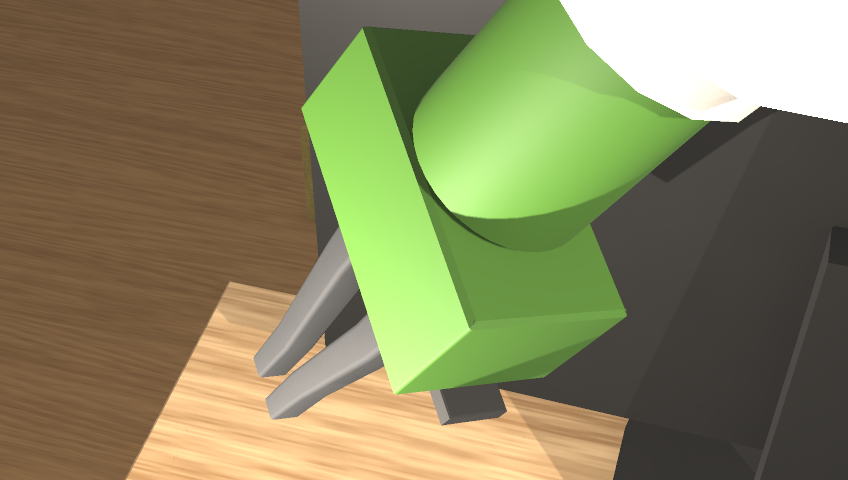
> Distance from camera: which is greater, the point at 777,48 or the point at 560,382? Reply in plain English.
That's the point at 560,382.
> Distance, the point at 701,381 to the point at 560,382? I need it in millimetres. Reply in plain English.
Approximately 84 mm.
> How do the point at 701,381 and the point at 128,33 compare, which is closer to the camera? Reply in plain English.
The point at 701,381 is in front.
